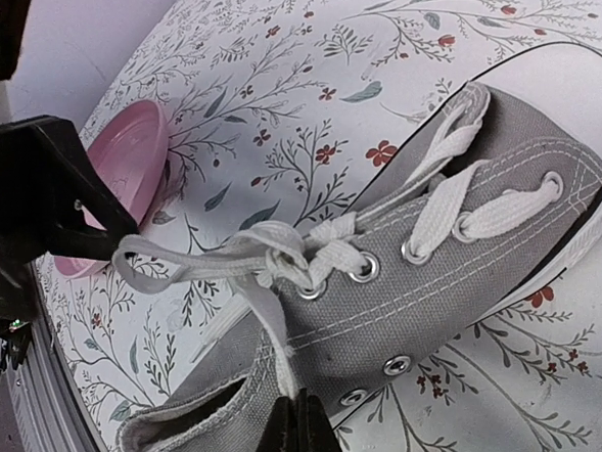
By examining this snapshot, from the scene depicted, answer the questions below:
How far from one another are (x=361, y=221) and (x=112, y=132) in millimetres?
364

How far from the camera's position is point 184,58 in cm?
38.2

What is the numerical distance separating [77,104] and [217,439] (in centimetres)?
68.1

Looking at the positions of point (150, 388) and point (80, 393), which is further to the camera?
point (80, 393)

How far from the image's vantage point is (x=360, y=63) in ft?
0.714

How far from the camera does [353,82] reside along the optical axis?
0.701ft

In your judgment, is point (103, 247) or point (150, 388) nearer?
point (103, 247)

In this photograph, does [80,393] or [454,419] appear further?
[80,393]

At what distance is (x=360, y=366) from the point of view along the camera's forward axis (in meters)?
0.097

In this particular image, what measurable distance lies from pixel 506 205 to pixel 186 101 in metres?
0.317

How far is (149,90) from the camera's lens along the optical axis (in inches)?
15.71

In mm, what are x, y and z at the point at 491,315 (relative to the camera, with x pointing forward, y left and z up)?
(123, -77, -36)

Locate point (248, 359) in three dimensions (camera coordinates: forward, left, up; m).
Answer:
(0.113, 0.018, -0.046)

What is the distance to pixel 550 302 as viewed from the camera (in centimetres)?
11.3

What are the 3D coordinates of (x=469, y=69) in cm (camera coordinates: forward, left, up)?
(17.2, -9.8, 9.1)

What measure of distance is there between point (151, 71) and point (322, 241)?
45.2 cm

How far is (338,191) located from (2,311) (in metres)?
0.163

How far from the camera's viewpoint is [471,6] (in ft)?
0.617

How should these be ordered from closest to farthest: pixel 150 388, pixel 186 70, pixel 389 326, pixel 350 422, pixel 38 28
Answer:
pixel 389 326
pixel 350 422
pixel 150 388
pixel 186 70
pixel 38 28

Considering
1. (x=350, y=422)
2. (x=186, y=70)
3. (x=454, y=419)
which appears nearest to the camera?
(x=454, y=419)

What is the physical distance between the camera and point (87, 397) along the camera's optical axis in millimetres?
236

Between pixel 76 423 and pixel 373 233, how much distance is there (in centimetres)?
31.4

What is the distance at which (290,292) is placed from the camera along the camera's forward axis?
0.332 feet
